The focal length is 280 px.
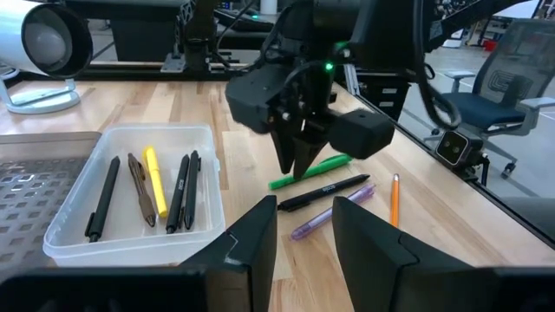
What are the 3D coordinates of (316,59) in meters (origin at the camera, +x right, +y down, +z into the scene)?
(0.031, -0.086, 0.242)

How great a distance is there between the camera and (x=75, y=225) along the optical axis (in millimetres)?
254

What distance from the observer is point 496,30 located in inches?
164.50

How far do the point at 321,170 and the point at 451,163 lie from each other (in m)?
0.19

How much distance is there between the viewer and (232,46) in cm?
93.6

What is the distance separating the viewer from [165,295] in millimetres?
36

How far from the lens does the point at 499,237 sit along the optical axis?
30.8cm

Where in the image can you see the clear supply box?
(130, 247)

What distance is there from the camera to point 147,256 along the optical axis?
0.750 feet

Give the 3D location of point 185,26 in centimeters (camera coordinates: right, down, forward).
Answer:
(-20.7, -28.9, 61.0)

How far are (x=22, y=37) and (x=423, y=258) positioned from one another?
0.52 m

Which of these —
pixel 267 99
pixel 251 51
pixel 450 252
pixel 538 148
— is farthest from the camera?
pixel 538 148

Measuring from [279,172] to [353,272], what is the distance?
11.98 inches

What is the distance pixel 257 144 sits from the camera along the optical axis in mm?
448

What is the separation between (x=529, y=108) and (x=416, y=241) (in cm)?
254.5

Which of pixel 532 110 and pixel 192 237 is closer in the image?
pixel 192 237

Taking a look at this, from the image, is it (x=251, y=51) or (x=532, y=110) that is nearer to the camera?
(x=251, y=51)

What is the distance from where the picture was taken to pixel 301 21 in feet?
0.77
